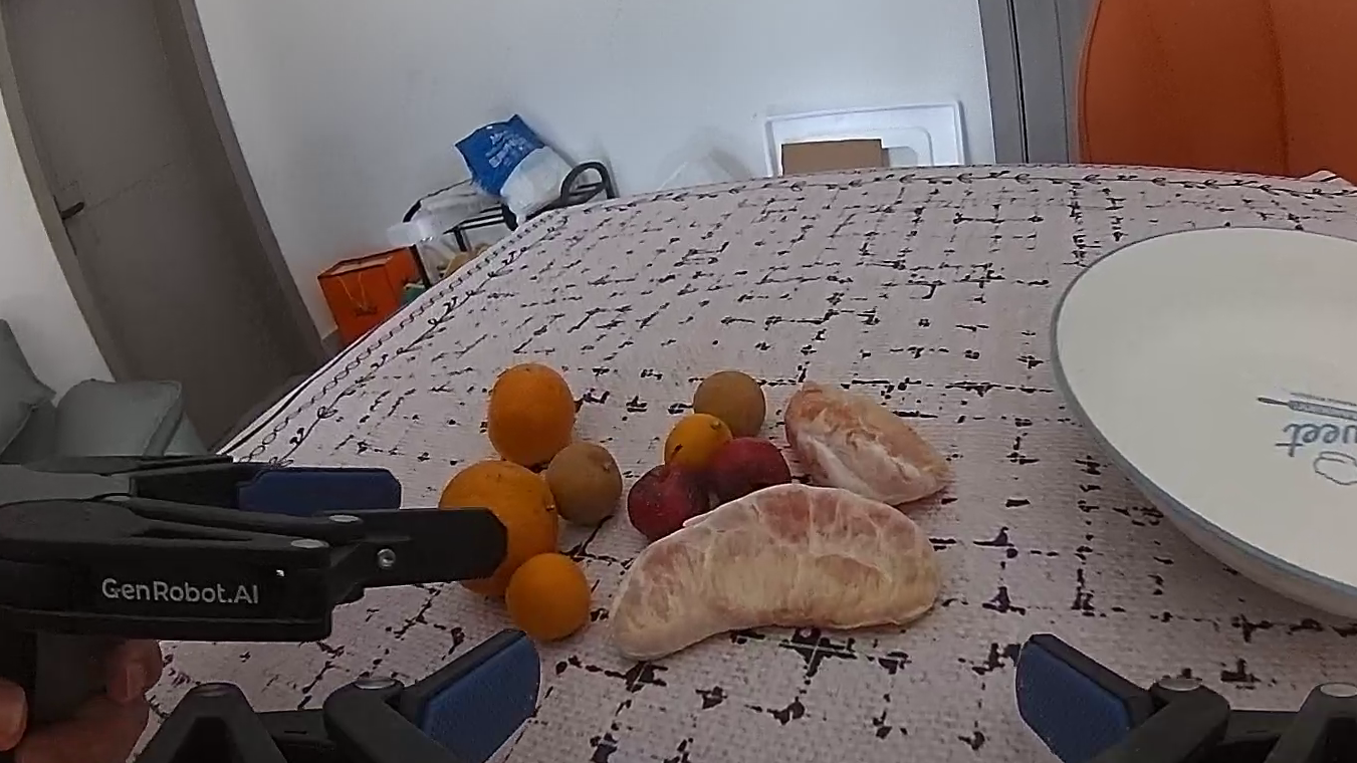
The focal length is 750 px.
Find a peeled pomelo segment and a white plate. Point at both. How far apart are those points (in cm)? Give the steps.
Peeled pomelo segment: at (788, 554), depth ≈ 19.4 cm
White plate: at (1330, 414), depth ≈ 20.3 cm
Gap across the image ≈ 18.9 cm
Depth gap = 20.3 - 19.4 = 0.9 cm
Total distance = sqrt(gap across the image^2 + depth gap^2) = sqrt(18.9^2 + 0.9^2) = 18.9 cm
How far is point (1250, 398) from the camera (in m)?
0.22
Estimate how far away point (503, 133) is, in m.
1.77
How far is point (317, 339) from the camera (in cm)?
242.2
